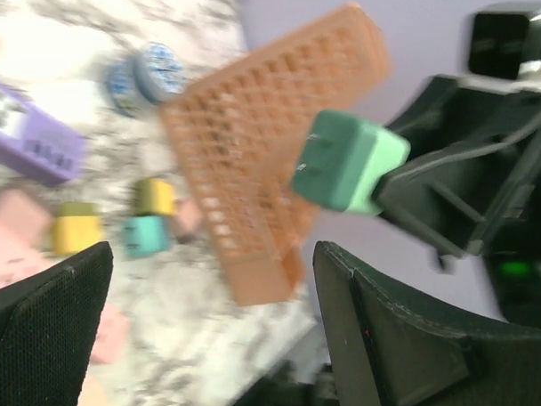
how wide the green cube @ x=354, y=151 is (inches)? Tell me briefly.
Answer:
Probably around 1.4 in.
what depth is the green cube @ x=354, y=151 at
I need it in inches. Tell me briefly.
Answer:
6.4 in or so.
